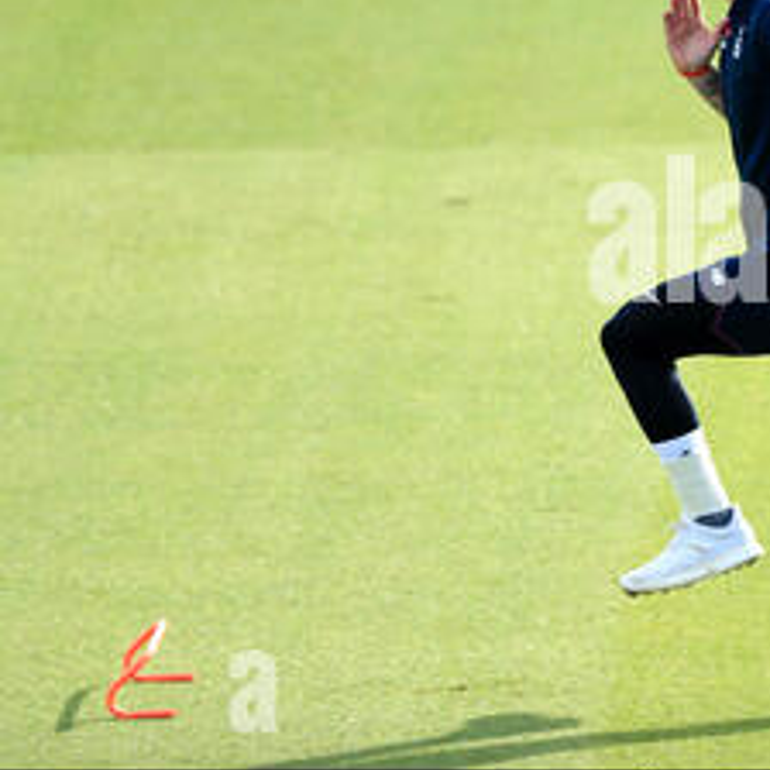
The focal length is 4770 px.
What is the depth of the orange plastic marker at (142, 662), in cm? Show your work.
Edges: (164, 620), (114, 719)
True size parallel to the image plane: about 30.0 cm
Size in pixels = sqrt((164 - 114)^2 + (719 - 620)^2) = 111 px
Distance from the camera = focal length * true size / size in pixels = 4770 * 30.0 / 111 = 1289.2 cm
